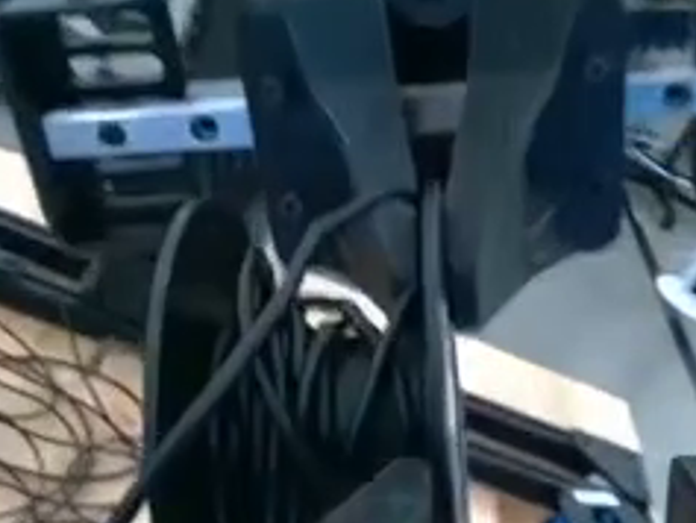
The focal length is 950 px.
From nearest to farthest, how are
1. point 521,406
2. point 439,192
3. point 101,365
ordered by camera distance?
point 439,192 < point 101,365 < point 521,406

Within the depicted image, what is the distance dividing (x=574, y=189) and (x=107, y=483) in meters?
0.386

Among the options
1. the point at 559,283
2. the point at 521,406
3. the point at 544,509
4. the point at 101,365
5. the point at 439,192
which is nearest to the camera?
the point at 439,192

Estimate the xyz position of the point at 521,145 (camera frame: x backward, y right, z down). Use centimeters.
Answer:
(-15.7, 2.9, -1.9)

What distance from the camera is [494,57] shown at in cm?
17.2

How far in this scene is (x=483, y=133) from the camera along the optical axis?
0.513ft

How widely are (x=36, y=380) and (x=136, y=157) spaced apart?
1.195 ft

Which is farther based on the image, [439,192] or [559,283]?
[559,283]

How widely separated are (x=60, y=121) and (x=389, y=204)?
0.088 metres

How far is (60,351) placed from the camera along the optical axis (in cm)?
58.4

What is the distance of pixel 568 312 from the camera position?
2.862m

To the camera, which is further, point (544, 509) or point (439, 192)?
point (544, 509)

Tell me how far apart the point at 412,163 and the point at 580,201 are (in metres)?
0.041

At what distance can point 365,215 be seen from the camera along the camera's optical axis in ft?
0.542

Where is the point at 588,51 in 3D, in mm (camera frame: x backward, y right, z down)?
(-181, 46, -40)

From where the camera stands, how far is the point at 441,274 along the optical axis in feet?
0.458

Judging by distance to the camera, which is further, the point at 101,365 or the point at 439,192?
the point at 101,365

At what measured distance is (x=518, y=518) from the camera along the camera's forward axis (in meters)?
0.610

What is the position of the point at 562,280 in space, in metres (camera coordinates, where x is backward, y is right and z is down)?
(-3.049, 0.707, 0.062)

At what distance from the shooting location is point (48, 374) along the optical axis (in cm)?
56.0

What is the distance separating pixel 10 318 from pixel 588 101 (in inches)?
18.93

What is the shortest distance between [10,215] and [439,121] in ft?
1.754

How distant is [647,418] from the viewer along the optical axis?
248.3 centimetres
